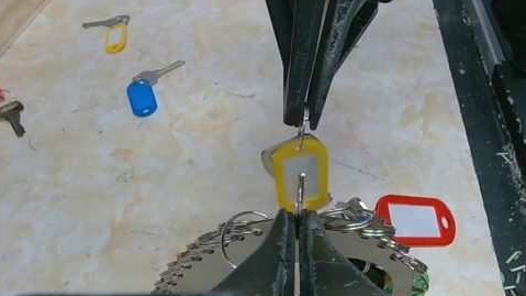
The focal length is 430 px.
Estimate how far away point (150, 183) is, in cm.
32.7
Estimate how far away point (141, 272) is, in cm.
27.9
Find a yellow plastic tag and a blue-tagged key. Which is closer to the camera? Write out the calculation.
Yellow plastic tag: at (294, 157), depth ≈ 15.7 cm
Blue-tagged key: at (141, 94), depth ≈ 38.6 cm
Compare the depths: 15.7 < 38.6
Closer: yellow plastic tag
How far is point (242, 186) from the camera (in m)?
0.319
